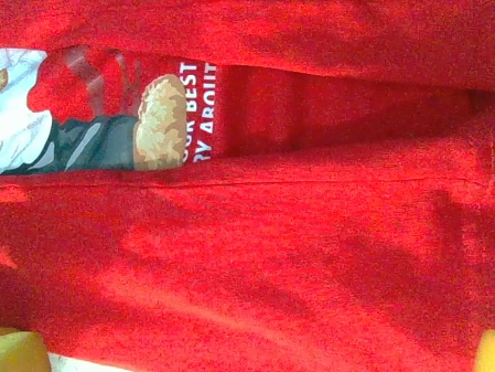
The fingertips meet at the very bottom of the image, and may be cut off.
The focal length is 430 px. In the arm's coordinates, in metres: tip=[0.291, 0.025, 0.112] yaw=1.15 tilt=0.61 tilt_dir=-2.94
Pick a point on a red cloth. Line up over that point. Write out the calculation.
Red cloth: pixel (326, 272)
Going straight down, the gripper lands at: (341, 283)
Gap right in the image ≈ -0.007 m
Gap up in the image ≈ 0.005 m
Image right, in the arm's axes = (cos(yaw), sin(yaw)) = (cos(1.15), sin(1.15)) = (0.408, 0.913)
Image up, in the arm's axes = (-sin(yaw), cos(yaw)) = (-0.913, 0.408)
Move = gap right * image right + gap up * image up = -0.007 * (0.408, 0.913) + 0.005 * (-0.913, 0.408) = (-0.007, -0.004) m
Goal = tip + move = (0.291, 0.025) + (-0.007, -0.004) = (0.284, 0.021) m
Distance to move = sqrt((-0.007)^2 + (-0.004)^2) = 0.008 m
Lined up already (within 0.02 m)? 0.008 < 0.02, so yes
